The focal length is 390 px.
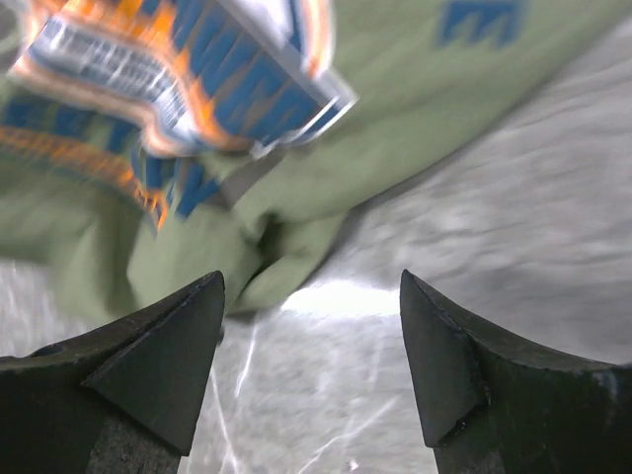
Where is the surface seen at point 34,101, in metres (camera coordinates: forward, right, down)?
(0.178, -0.135, -0.062)

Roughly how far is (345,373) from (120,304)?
0.13 meters

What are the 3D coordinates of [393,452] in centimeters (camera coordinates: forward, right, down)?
(20.7, 3.7, 11.7)

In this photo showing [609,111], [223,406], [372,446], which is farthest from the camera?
[223,406]

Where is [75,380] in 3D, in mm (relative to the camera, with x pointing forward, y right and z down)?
(62, -40, 24)

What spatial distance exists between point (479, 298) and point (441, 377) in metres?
0.10

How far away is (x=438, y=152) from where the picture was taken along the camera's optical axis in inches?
6.93

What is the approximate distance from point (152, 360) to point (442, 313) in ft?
0.24

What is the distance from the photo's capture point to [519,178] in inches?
6.53

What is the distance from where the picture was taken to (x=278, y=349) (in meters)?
0.23

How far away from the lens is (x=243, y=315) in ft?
0.79

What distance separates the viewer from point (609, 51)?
0.484 feet

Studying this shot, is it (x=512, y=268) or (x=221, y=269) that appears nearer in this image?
(x=512, y=268)

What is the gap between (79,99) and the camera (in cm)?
18.4

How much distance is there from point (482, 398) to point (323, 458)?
189 mm

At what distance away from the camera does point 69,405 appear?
0.199ft

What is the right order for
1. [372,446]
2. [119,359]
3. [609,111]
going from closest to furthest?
[119,359] → [609,111] → [372,446]

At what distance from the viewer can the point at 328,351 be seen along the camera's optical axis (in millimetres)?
216

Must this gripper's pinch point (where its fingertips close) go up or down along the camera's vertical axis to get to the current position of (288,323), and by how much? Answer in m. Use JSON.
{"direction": "down", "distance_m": 0.033}

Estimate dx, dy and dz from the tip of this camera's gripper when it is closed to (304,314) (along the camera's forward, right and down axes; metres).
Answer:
(0.071, -0.006, 0.027)

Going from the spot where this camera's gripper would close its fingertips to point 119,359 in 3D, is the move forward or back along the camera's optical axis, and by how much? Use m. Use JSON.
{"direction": "back", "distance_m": 0.074}

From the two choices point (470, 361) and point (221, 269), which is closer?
point (470, 361)

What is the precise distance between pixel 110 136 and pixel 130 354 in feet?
0.54

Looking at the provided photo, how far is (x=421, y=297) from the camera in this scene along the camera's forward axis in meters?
0.12

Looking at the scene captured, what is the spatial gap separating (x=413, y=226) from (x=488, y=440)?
0.13m

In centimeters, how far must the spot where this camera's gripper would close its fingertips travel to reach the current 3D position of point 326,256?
6.2
